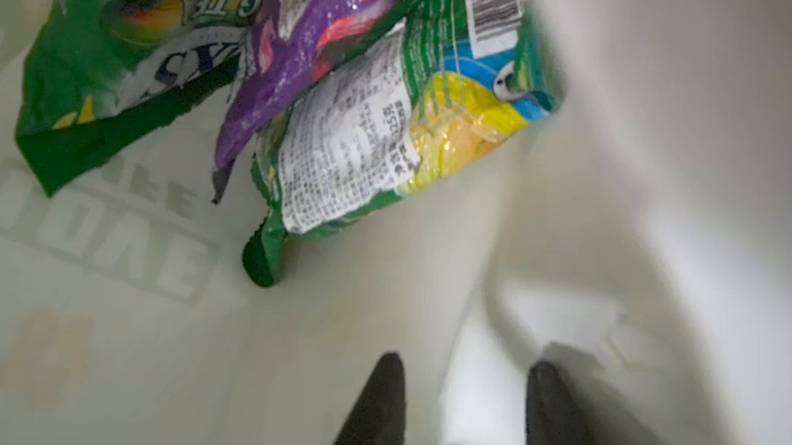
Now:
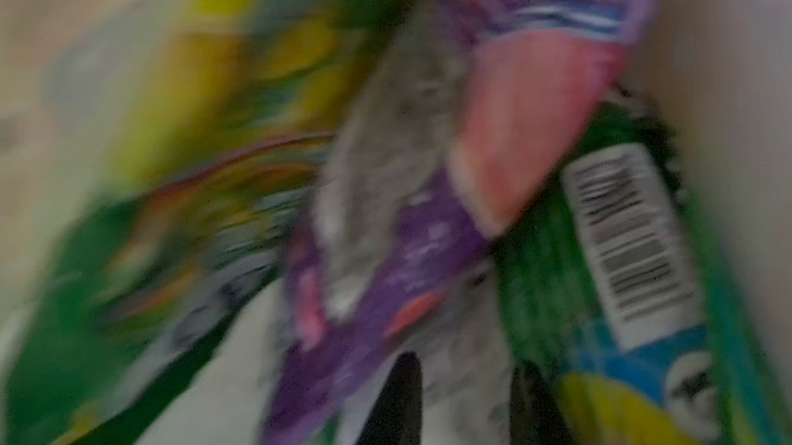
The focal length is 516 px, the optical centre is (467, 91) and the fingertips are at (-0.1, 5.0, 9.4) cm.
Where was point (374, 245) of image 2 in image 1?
out of view
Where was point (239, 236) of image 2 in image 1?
[216, 2]
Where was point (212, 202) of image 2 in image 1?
out of view
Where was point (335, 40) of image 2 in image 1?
out of view
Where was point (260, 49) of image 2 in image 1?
out of view
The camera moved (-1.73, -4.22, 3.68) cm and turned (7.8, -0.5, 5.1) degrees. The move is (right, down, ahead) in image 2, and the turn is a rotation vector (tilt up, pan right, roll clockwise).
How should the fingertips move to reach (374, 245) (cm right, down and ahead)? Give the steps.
Same point in image 1: out of view, so can't triangulate
Estimated depth ≈ 11.3 cm
Right of the camera ≈ -2.0 cm
Down from the camera ≈ 3.2 cm
From the fingertips = (right, down, depth) - fingertips = (-2.0, 3.2, 11.3) - (-0.1, 5.0, 9.4) = (-1.9, -1.8, 1.9) cm
Between the fingers? no
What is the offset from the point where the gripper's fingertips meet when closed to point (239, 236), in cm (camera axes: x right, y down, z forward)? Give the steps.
Same point in image 1: (216, 2)
Lens distortion: small, but non-square pixels can throw off triangulation
Estimated depth ≈ 13.9 cm
Right of the camera ≈ -6.1 cm
Down from the camera ≈ 3.6 cm
From the fingertips = (right, down, depth) - fingertips = (-6.1, 3.6, 13.9) - (-0.1, 5.0, 9.4) = (-6.0, -1.4, 4.5) cm
Between the fingers? no
